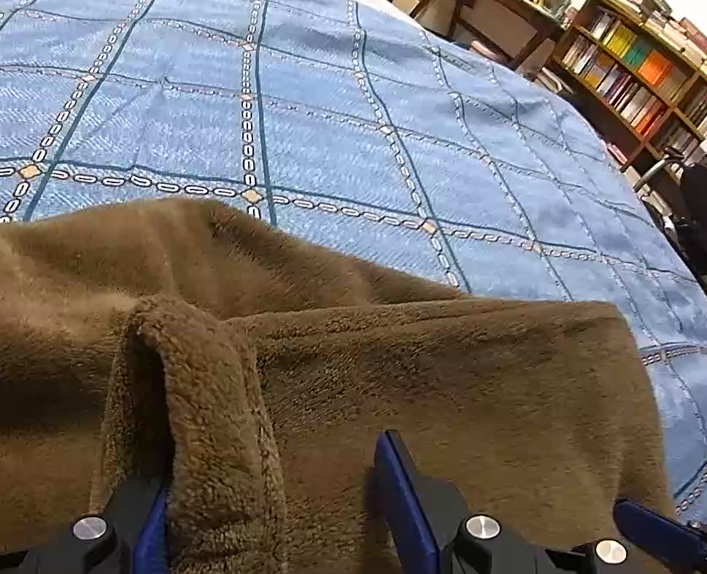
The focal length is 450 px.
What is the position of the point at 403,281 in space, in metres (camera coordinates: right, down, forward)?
(0.023, -0.003, 0.211)

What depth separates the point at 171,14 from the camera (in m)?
0.378

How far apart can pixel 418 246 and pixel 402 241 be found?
0.042 ft

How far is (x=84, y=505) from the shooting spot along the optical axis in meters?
0.094

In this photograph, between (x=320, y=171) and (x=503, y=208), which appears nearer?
(x=320, y=171)

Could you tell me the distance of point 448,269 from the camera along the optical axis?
29.4cm

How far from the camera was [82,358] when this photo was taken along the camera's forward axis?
0.364ft

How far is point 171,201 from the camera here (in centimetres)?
18.3

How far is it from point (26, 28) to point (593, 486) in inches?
20.32

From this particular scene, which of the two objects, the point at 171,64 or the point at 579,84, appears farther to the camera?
the point at 579,84

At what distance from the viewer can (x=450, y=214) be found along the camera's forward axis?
34.3 cm

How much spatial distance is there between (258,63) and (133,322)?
363 millimetres

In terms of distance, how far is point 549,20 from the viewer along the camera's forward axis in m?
2.158

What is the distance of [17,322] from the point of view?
0.336 ft

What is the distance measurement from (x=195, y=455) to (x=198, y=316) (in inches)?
1.31

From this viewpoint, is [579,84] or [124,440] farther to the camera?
[579,84]

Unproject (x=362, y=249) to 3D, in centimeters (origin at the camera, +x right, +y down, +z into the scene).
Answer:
(0.5, -2.2, 26.3)

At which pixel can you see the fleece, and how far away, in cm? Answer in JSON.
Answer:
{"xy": [205, 400], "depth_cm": 8.9}
